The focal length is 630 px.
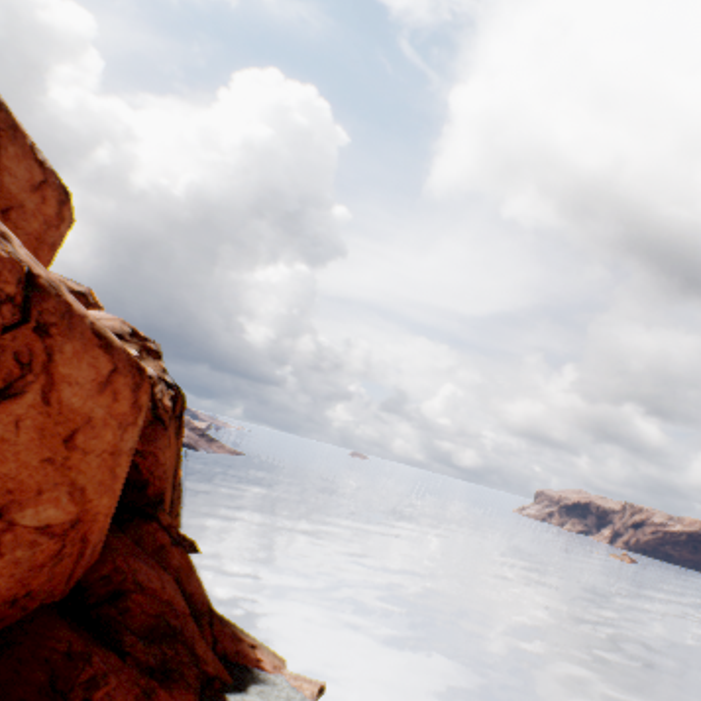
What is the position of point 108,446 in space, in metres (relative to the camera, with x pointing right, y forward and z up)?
(-8.07, 23.04, -3.46)

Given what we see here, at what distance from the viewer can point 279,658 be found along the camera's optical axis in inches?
1333

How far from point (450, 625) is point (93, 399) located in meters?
38.2

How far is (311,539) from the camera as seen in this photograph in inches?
2904

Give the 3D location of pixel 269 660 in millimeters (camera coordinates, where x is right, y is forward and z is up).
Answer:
(-4004, 32601, -16308)

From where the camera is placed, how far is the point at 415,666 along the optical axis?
124ft

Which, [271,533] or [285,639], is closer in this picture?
[285,639]

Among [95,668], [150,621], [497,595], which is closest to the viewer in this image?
[95,668]

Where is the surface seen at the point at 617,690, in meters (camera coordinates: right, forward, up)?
(19.66, 41.87, -25.08)

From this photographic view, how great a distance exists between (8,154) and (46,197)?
117 inches

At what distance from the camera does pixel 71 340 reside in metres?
21.4

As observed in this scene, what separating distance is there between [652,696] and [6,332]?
156ft

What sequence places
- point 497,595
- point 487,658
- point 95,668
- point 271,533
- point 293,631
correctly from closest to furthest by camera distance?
point 95,668
point 293,631
point 487,658
point 497,595
point 271,533

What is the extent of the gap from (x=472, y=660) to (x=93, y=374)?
32.9 m

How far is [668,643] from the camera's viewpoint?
62066 millimetres

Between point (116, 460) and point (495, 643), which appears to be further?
point (495, 643)

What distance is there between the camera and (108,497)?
22.9 m

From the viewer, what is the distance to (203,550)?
183ft

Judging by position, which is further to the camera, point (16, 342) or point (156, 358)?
point (156, 358)

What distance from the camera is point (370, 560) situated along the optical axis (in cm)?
6876

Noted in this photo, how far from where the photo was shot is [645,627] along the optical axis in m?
67.9

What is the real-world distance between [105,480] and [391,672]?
2265cm

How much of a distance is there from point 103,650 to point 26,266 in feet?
38.0
